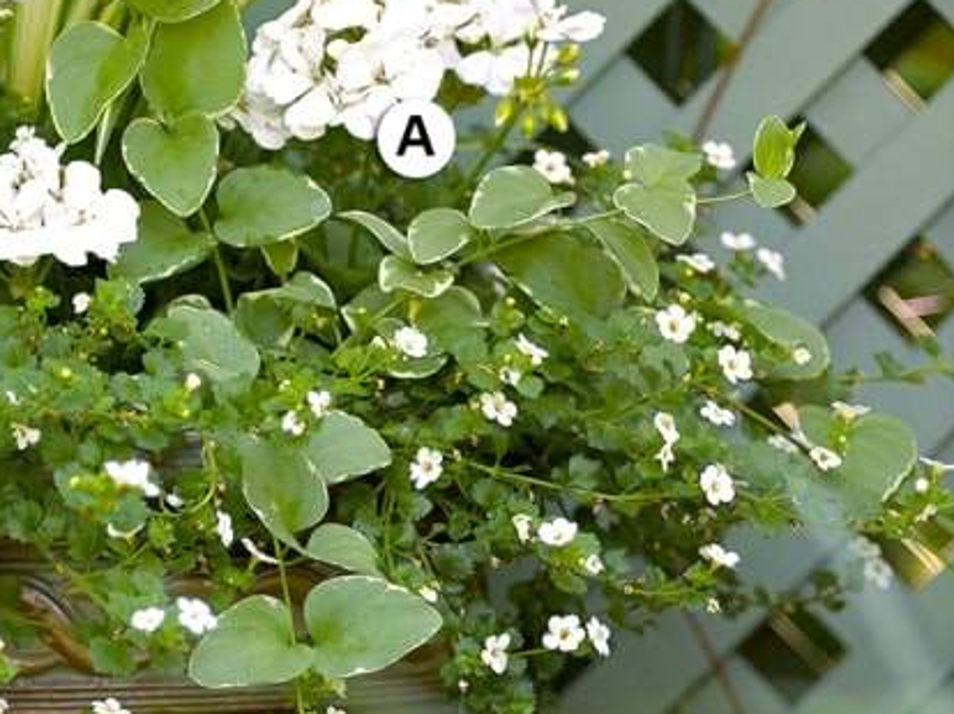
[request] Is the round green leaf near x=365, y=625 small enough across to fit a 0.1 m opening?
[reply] Yes
